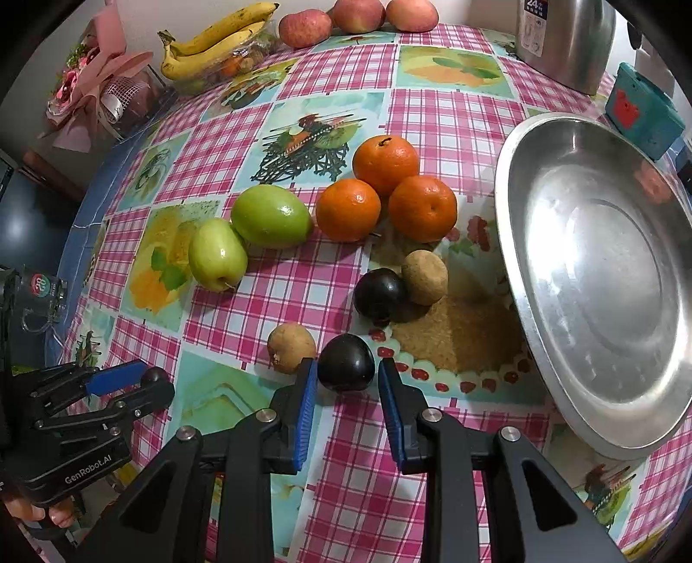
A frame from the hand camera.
depth from camera for the spot at pixel (256, 111)
Roughly is fine.
=> 22 centimetres.
depth from camera for the spot at pixel (147, 147)
Roughly is fine.
=> 29 centimetres.
depth from camera for the spot at pixel (519, 290)
Roughly is fine.
=> 10 centimetres.
depth from camera for the spot at pixel (145, 449)
Roughly is fine.
=> 15 centimetres.
depth from camera for the spot at pixel (361, 127)
Roughly is fine.
=> 18 centimetres.
depth from camera for the spot at pixel (186, 191)
Roughly is fine.
=> 22 centimetres.
What is the distance between the spot at pixel (256, 111) and the spot at pixel (361, 127), measured point to point? Roughly is fine.
=> 14 centimetres.
What's the camera depth reading for the spot at pixel (563, 352)? Roughly is fine.
=> 11 centimetres.
